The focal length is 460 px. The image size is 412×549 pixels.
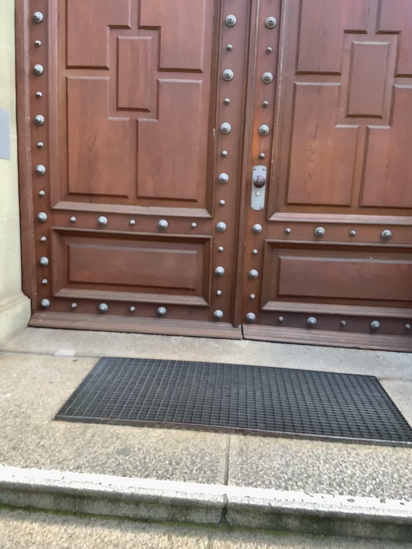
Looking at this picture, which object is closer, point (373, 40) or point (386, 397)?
point (386, 397)

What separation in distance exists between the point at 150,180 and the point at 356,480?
82.2 inches

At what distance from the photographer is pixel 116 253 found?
122 inches

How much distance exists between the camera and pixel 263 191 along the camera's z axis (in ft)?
9.70

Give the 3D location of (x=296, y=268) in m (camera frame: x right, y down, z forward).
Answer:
(0.60, 0.00, 3.03)

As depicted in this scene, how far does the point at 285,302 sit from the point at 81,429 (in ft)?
5.30

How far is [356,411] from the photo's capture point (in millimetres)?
2127

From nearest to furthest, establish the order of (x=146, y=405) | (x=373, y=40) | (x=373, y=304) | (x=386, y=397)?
(x=146, y=405)
(x=386, y=397)
(x=373, y=40)
(x=373, y=304)

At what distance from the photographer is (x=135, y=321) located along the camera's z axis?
10.2 feet

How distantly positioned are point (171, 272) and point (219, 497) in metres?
1.71

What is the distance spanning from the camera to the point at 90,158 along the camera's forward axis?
9.82ft

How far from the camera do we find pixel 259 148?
9.55 feet

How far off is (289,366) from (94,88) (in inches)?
82.2

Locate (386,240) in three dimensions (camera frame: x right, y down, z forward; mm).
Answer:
(1153, -180, 2941)

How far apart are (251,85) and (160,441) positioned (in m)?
2.12

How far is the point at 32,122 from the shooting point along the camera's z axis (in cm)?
295

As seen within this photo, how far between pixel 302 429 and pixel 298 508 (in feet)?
1.38

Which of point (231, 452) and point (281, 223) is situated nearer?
point (231, 452)

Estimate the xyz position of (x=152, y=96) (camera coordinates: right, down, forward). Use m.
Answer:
(-0.33, -1.08, 2.90)

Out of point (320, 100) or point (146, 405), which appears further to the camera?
point (320, 100)

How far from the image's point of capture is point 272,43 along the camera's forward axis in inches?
110

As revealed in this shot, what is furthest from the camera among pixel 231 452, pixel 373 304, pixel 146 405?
pixel 373 304

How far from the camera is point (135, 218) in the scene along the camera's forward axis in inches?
120
